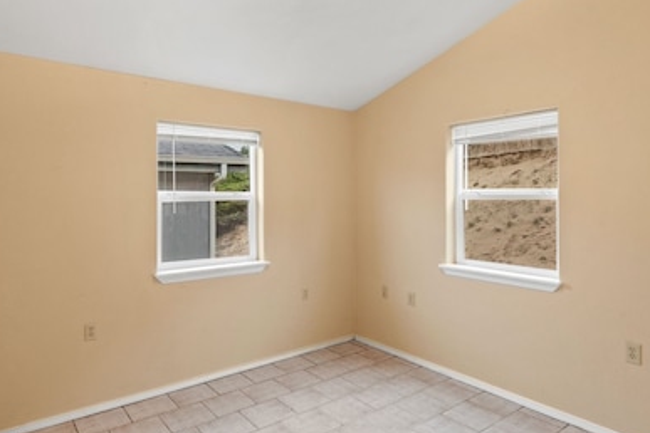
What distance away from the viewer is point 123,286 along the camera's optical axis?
2.87 meters

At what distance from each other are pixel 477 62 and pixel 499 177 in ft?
2.61

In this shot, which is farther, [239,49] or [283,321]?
[283,321]

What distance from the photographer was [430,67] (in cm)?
333

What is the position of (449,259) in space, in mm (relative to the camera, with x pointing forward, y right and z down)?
(3342, 921, 307)

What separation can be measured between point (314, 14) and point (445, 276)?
6.61 ft

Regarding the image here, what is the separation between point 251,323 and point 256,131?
1464mm

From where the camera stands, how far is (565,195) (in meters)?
2.62

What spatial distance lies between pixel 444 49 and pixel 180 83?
6.13 feet

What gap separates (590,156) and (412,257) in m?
1.49

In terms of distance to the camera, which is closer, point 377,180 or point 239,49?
point 239,49

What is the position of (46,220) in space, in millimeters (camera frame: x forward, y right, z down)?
(2597, -1584, 16)

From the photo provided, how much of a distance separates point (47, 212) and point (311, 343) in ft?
7.29

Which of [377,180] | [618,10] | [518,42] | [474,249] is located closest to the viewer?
[618,10]

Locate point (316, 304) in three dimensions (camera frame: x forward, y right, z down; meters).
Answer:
(3.88, -0.07, 0.74)

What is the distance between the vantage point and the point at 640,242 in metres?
2.33

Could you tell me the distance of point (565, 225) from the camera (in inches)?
104

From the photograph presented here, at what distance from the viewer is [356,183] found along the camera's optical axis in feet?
13.4

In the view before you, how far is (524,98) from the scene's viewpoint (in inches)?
109

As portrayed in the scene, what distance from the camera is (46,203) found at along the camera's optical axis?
2.59m

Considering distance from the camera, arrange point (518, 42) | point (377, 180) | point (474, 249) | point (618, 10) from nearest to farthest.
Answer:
point (618, 10)
point (518, 42)
point (474, 249)
point (377, 180)

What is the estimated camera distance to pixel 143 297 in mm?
2956

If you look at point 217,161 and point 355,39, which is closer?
point 355,39
